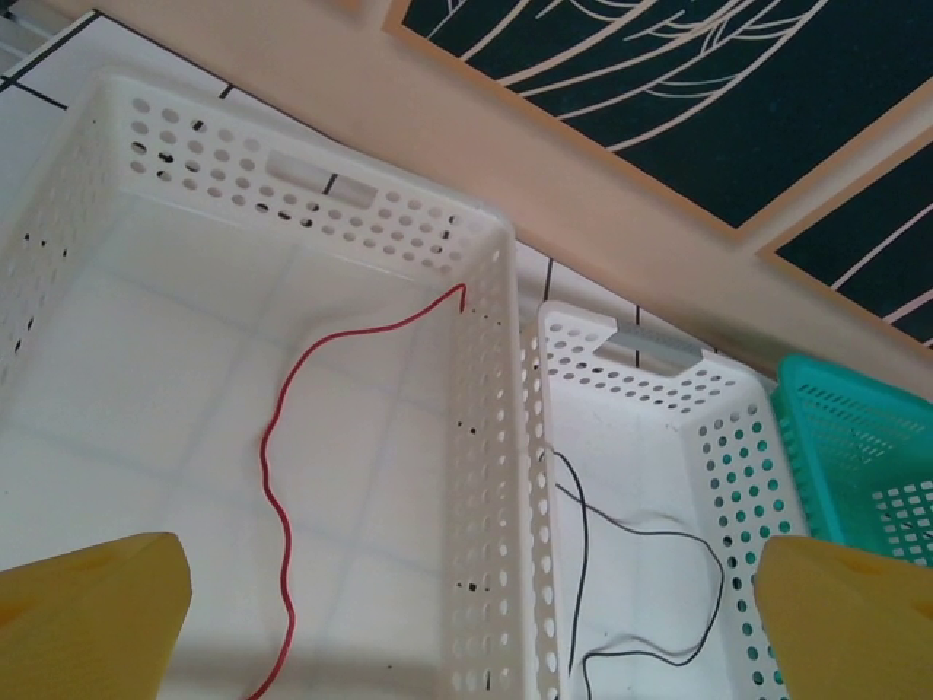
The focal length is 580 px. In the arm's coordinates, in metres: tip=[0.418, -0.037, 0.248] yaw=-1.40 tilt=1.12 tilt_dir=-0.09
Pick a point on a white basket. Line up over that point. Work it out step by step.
White basket: at (672, 452)
Where the gripper would land: (230, 674)
Offset right in the picture ~ 0.309 m
Offset up in the picture ~ 0.171 m
Picture right, in the arm's axes = (cos(yaw), sin(yaw)) = (cos(-1.40), sin(-1.40)) = (0.170, -0.985)
Picture up, in the arm's axes = (-sin(yaw), cos(yaw)) = (0.985, 0.170)
Move = offset right * picture right + offset up * picture up = 0.309 * (0.170, -0.985) + 0.171 * (0.985, 0.170) = (0.221, -0.275) m
Target = tip + move = (0.418, -0.037) + (0.221, -0.275) = (0.639, -0.312) m
Distance to move = sqrt(0.221**2 + (-0.275)**2) = 0.353 m
Already lined up (within 0.02 m)? 0.353 >= 0.02, so no
